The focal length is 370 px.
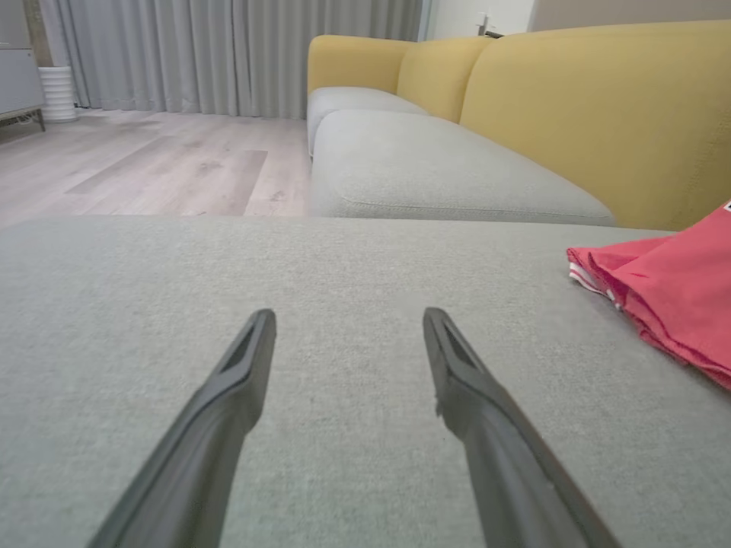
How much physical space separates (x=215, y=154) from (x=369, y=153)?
1601 millimetres

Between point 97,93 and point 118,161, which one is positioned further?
point 97,93

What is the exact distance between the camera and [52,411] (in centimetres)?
16.8

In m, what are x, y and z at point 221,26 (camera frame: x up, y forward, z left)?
(2.028, 3.008, 1.171)

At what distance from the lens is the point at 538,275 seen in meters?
0.323

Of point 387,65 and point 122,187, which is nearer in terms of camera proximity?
point 122,187

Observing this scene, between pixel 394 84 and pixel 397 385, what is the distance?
272.8 cm

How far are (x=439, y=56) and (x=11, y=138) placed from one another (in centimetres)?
247.2

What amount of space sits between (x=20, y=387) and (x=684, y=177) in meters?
0.904

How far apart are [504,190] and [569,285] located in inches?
15.93

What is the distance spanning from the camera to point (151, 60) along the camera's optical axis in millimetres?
3039

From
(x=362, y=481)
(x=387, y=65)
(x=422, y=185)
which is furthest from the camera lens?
(x=387, y=65)

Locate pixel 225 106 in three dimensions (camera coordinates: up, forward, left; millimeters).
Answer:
(1493, 3296, 1246)

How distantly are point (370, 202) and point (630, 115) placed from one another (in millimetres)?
574

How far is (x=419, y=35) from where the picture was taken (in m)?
3.206

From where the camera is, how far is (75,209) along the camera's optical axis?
4.169ft

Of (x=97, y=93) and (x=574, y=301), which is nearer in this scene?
(x=574, y=301)

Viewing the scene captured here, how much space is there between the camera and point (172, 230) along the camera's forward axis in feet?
1.170

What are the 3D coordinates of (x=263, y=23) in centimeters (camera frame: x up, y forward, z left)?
(205.3, 304.5, 83.9)

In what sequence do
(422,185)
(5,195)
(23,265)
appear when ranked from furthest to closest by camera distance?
(5,195), (422,185), (23,265)

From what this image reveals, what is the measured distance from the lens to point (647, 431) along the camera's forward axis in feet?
0.639

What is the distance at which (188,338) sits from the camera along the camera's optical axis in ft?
0.716

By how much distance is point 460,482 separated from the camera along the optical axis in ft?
0.532
